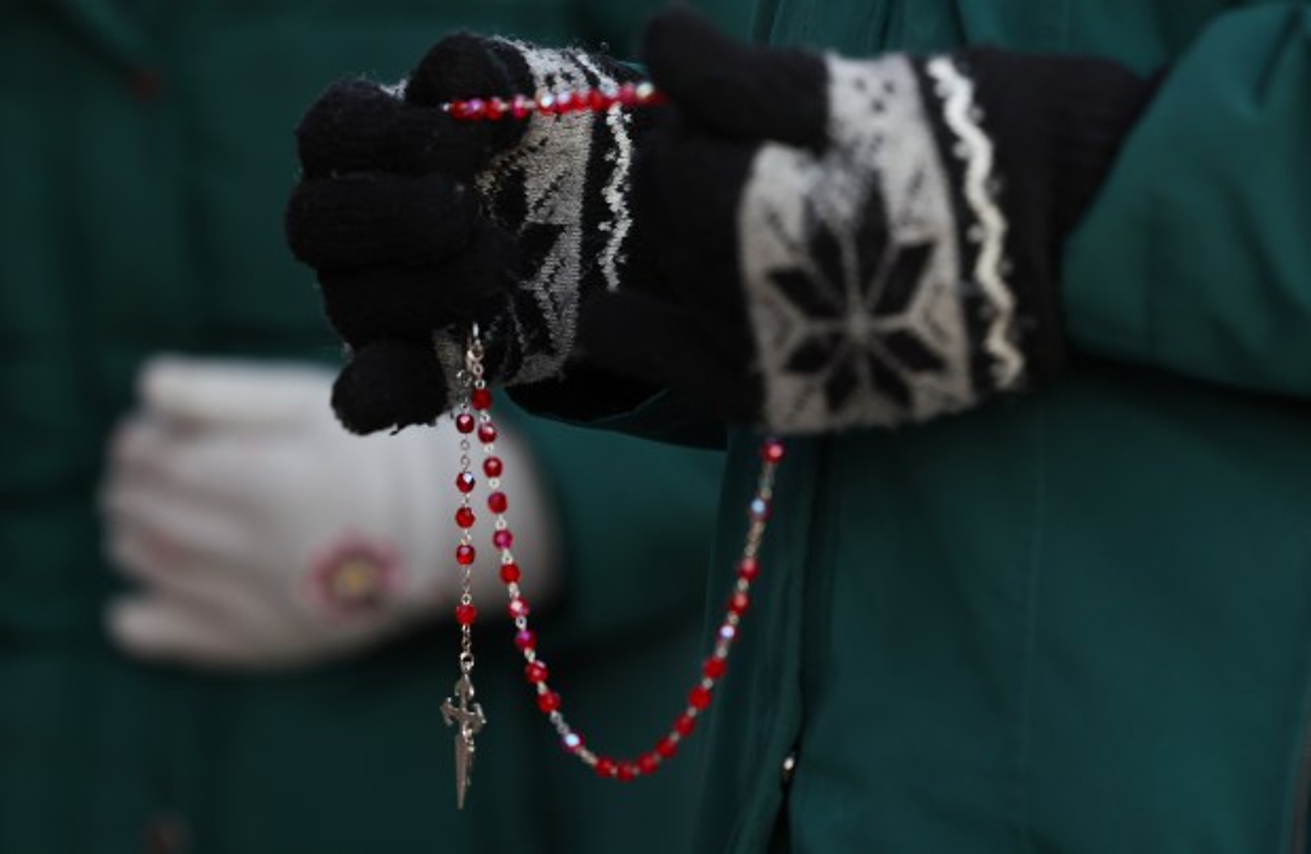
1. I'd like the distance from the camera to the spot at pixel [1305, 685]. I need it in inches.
The depth is 24.0 in.
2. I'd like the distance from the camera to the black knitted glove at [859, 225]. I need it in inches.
The depth is 22.9 in.
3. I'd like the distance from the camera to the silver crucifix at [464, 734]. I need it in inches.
The depth is 28.4 in.
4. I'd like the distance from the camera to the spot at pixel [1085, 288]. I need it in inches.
The depth is 23.1 in.
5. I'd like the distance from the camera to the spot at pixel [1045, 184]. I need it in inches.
The depth is 23.0 in.
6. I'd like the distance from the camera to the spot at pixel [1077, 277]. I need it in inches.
The depth is 23.1 in.
